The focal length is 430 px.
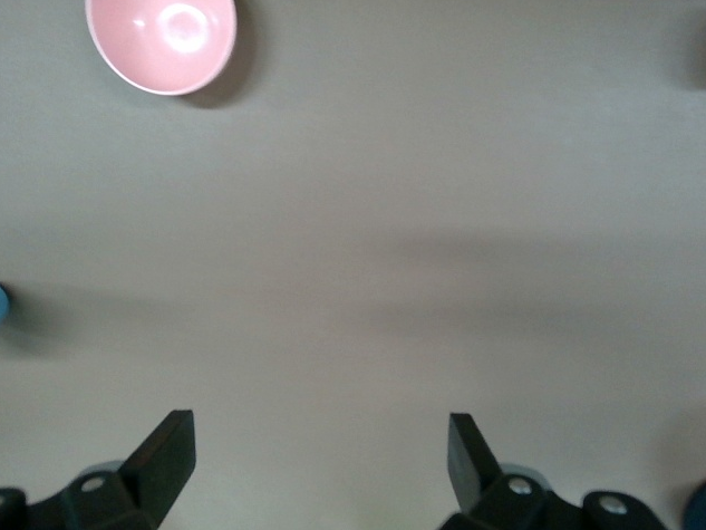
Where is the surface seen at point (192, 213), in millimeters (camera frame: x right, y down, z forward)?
(-186, -59, 498)

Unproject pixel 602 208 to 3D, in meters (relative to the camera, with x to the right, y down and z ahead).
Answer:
(0.289, -0.066, 0.495)

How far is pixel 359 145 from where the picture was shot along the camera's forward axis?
18.84 inches

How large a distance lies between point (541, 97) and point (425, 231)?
19.0 centimetres

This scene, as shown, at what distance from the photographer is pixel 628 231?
0.503m

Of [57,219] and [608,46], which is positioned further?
[57,219]

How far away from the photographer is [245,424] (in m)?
0.569

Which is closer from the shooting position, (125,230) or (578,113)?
(578,113)

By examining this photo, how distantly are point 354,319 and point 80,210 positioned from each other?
344mm

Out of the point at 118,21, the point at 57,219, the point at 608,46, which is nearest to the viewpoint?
the point at 118,21

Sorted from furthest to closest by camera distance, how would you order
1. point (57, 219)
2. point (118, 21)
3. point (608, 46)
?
point (57, 219), point (608, 46), point (118, 21)

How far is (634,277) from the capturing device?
51.6cm

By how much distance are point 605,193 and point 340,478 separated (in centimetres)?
49.5

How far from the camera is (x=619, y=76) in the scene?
0.460 metres

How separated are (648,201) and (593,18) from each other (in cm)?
21.0

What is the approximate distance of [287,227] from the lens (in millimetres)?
502

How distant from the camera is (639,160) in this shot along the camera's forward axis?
18.97 inches

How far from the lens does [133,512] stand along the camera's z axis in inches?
3.61

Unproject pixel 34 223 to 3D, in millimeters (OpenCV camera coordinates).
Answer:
(-373, -48, 501)

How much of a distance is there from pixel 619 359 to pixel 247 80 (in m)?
0.560

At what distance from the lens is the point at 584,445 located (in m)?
0.577

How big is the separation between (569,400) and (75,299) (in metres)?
0.638

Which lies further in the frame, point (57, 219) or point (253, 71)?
point (57, 219)
